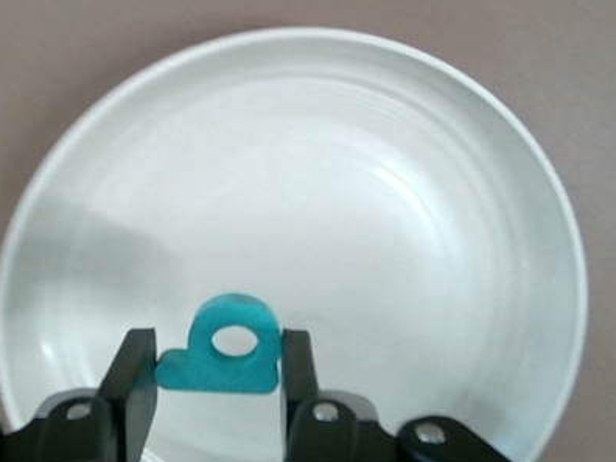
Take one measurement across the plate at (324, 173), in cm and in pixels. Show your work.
Actual size ≈ 18.7 cm
Edge pixels: (15, 215), (583, 260)
Size in the image = √((583 - 15)² + (260 - 215)²) = 570 px
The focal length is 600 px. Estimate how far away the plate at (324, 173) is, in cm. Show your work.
Distance = focal length · actual size / size in the image = 600 · 18.7 / 570 = 19.7 cm
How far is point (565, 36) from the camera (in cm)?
22.0
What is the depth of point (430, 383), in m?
0.226
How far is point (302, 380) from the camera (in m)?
0.132
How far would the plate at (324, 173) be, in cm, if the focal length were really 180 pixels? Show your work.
Distance = focal length · actual size / size in the image = 180 · 18.7 / 570 = 5.9 cm
